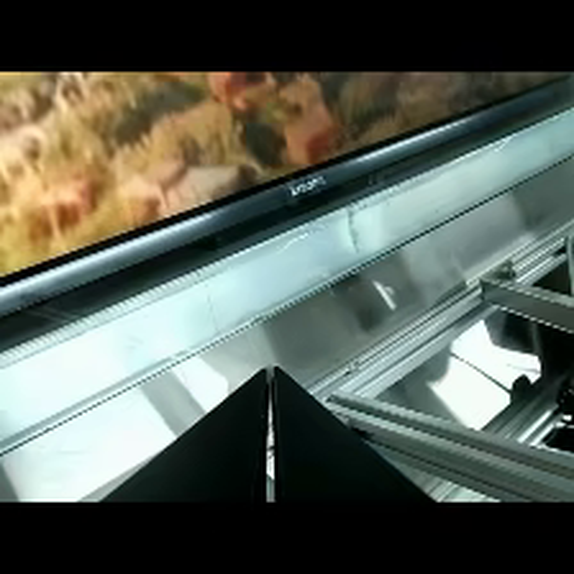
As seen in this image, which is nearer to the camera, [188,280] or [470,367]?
[188,280]

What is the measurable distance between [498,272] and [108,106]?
0.31m

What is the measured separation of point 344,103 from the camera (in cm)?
39.7

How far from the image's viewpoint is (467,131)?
47.9 cm

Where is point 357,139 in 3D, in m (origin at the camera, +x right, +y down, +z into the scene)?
(0.060, -0.104, 0.408)

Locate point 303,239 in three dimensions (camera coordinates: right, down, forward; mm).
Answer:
(21, -33, 361)

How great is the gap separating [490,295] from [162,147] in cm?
25.9

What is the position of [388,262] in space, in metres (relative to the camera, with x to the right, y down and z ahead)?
(0.080, -0.023, 0.408)

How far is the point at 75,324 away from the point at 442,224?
0.896ft

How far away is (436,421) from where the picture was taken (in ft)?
1.01

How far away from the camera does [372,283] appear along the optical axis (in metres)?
0.40

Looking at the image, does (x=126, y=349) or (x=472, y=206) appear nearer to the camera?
(x=126, y=349)

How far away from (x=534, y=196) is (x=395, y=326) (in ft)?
0.65

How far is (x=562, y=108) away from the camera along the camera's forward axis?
1.758 ft

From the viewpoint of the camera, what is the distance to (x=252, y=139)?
353 millimetres

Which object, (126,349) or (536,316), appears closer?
(126,349)

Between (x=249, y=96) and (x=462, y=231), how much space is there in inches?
7.90

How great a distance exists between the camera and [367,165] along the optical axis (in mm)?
414

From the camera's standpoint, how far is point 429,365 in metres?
0.43

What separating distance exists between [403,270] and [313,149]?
10.4cm

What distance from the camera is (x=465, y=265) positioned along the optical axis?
46.2cm
